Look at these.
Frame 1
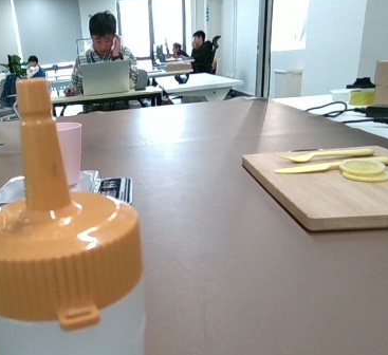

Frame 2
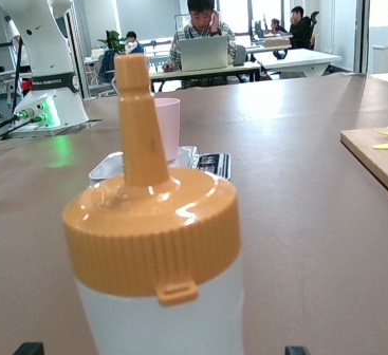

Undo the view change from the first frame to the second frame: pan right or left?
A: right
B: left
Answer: A: right
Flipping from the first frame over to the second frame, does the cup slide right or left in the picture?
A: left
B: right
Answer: B: right
